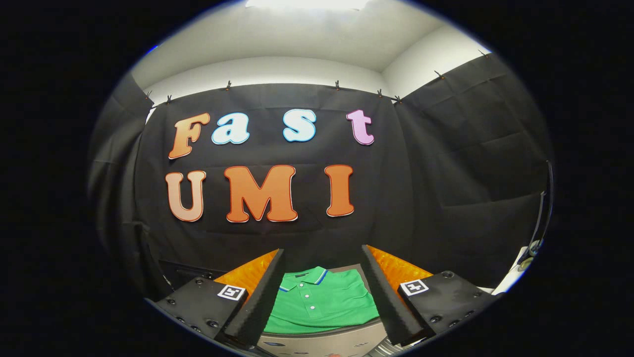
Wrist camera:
- How much distance separates the camera from the spot at pixel (259, 112)? Round it.
- 91 cm.
- Need depth of the spot at pixel (420, 160) from the camera. Round it.
- 96 cm.
- What's the depth to the spot at pixel (325, 127)? Round it.
- 98 cm.
- the spot at pixel (207, 219) or the spot at pixel (399, 253) nearer to camera
- The spot at pixel (207, 219).
- Quick one: depth of the spot at pixel (255, 120)? Round it.
- 89 cm.
- In this picture, how far from the camera is the spot at pixel (248, 176)? Round it.
- 82 cm.
